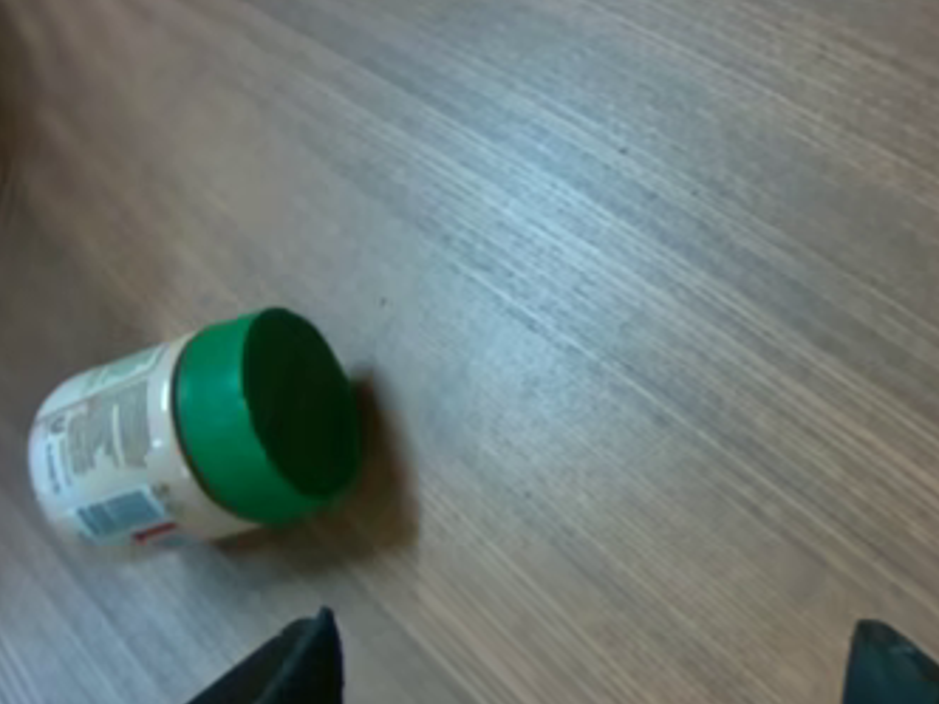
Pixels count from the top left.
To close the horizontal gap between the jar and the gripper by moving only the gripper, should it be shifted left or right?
left
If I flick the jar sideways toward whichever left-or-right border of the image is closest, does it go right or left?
left
